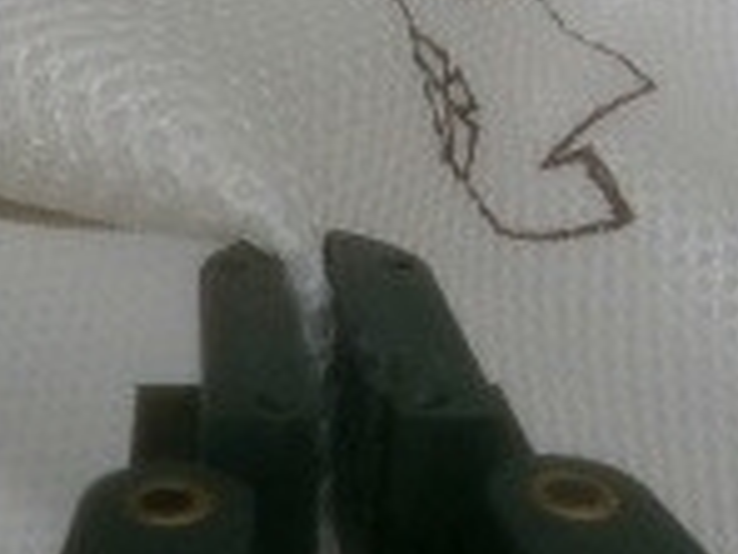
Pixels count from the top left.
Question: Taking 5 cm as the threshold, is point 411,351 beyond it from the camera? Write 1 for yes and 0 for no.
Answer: 1

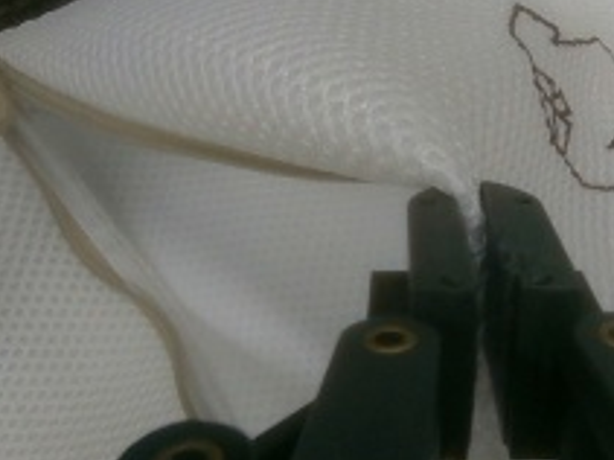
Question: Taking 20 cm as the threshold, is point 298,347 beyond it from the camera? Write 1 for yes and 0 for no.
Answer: 0

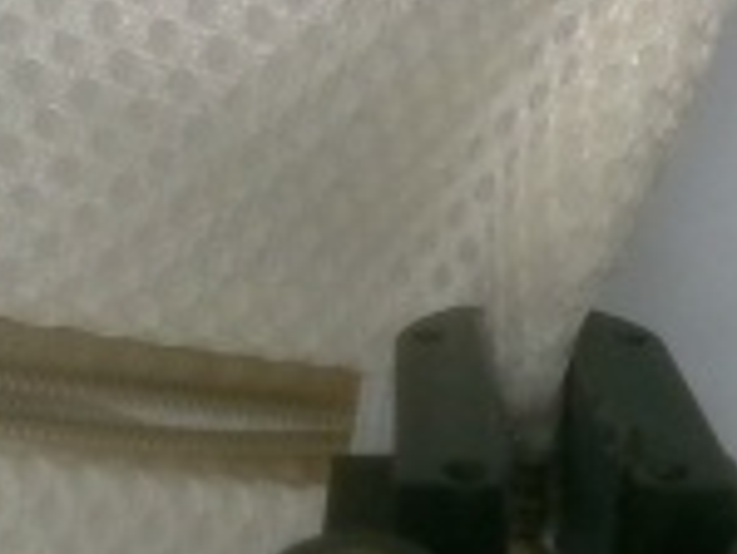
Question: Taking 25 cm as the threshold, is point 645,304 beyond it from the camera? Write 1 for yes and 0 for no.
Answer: 0

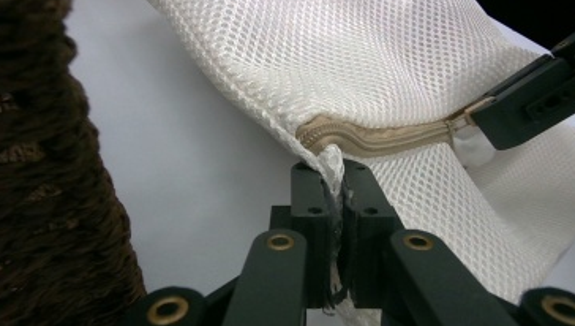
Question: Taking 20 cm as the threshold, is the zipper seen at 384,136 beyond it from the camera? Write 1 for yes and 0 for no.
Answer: 0

